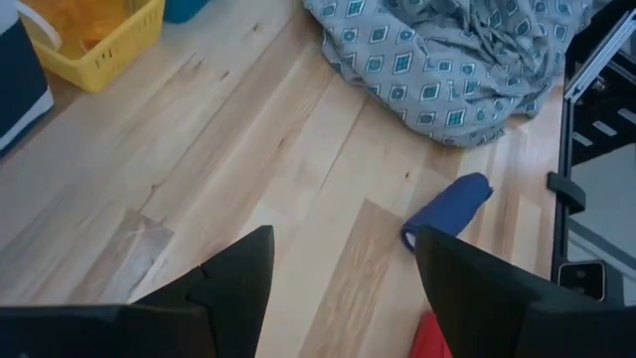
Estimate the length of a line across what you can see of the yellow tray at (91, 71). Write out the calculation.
Physical size ~ 10.2 cm
Edge pixels: (49, 70), (160, 29)
Size in pixels = sqrt((160 - 49)**2 + (70 - 29)**2) = 118 px
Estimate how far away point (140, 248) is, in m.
0.245
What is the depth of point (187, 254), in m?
0.254
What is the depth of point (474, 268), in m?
0.074
